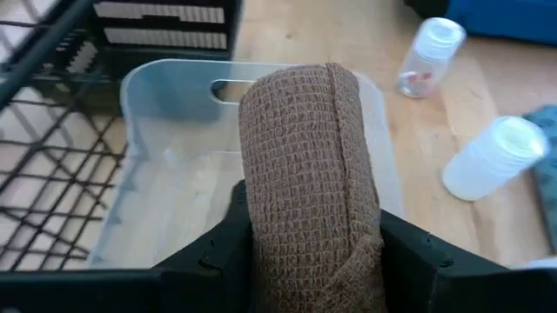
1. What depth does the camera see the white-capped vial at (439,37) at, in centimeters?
21.9 cm
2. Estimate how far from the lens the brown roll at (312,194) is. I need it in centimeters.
7.5 cm
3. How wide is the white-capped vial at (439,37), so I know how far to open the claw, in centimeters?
3.4 cm
